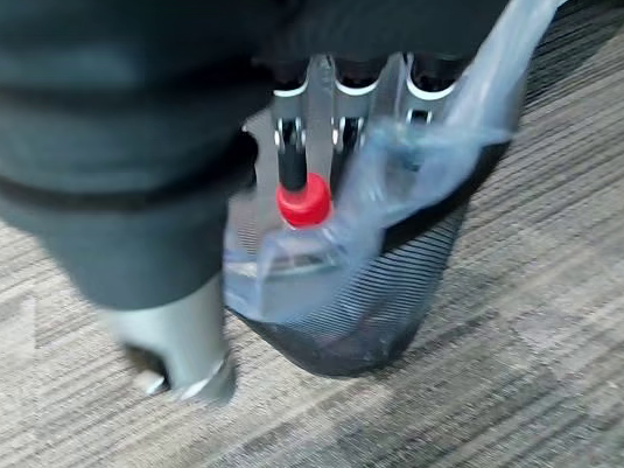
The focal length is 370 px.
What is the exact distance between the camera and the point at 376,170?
116 millimetres

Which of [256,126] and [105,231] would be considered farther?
[256,126]

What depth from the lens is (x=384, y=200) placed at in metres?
0.12

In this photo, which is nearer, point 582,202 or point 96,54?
point 96,54

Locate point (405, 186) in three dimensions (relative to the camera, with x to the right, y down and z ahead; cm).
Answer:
(2.9, -1.5, 11.9)

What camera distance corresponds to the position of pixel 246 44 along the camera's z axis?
6.7 cm

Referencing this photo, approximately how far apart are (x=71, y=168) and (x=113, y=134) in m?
0.01

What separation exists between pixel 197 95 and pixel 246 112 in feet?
0.04

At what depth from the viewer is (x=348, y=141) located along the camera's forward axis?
11.2 centimetres

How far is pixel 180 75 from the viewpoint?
6.2 centimetres

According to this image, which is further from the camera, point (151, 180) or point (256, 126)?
point (256, 126)

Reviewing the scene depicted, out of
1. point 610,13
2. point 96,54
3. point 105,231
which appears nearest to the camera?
point 96,54

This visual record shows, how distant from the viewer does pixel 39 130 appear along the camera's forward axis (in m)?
0.06

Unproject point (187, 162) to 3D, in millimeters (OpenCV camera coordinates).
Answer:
(-25, -14, 72)

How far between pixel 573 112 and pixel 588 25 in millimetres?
204

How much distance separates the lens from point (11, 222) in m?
0.07

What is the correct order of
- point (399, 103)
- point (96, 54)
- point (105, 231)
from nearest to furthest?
point (96, 54) → point (105, 231) → point (399, 103)

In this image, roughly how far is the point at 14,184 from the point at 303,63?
0.241ft

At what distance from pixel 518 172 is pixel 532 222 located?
71 mm

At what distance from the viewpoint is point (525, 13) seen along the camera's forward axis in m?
0.10

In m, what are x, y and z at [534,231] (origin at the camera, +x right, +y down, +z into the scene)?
(0.228, -0.002, 0.404)

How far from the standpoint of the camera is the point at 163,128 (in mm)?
64

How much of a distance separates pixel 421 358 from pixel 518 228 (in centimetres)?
17.7
